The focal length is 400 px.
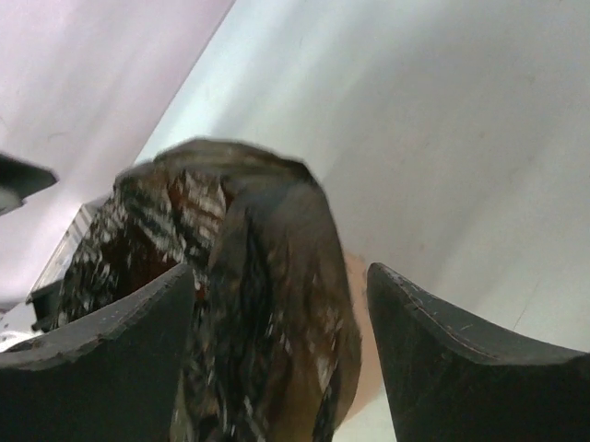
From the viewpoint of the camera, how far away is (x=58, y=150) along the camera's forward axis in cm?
72.4

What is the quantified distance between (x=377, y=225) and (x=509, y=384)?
0.413 m

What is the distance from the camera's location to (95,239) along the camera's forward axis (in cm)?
33.7

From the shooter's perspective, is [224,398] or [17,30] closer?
[224,398]

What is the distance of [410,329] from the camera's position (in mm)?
97

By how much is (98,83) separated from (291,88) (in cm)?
37.4

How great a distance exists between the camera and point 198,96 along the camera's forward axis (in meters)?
0.700

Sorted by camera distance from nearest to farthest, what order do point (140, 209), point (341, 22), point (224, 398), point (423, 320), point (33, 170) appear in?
point (423, 320), point (224, 398), point (140, 209), point (33, 170), point (341, 22)

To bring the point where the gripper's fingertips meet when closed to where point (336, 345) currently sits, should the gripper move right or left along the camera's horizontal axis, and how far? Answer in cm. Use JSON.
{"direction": "right", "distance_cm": 2.9}

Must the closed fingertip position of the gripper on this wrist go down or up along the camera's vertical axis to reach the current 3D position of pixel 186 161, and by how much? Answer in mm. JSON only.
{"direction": "up", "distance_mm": 62}

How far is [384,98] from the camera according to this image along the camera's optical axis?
49.5cm

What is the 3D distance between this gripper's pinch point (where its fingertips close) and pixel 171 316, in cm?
4.7

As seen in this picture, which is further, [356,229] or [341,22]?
[341,22]

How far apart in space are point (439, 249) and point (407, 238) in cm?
3.6

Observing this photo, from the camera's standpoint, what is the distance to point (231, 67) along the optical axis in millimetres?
667

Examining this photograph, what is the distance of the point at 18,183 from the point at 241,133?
1.078ft

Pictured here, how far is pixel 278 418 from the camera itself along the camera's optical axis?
0.684 ft

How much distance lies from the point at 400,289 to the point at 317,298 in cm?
11.7

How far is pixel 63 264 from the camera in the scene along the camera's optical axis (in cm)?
81.4

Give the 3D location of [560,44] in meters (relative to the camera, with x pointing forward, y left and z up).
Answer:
(0.401, -0.263, 0.175)

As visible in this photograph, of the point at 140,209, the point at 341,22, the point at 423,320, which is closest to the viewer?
the point at 423,320

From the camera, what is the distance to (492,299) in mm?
382

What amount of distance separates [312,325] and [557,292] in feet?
0.859

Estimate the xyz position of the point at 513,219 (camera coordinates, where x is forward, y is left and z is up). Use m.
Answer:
(0.388, -0.210, 0.001)

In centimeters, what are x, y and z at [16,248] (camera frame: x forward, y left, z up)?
(79.0, 57.5, -5.6)

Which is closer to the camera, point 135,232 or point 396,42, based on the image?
point 135,232

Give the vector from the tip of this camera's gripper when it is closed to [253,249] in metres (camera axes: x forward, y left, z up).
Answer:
(0.080, 0.017, 0.001)
